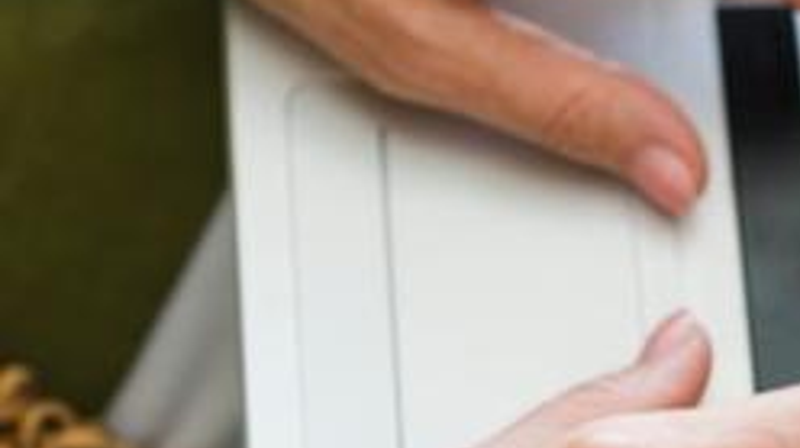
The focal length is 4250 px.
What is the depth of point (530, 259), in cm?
93.8
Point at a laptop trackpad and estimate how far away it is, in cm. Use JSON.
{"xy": [508, 265], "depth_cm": 93.8}
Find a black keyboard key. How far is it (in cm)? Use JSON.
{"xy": [775, 198], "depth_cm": 94.3}
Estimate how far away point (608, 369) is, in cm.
92.9
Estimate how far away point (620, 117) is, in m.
0.94
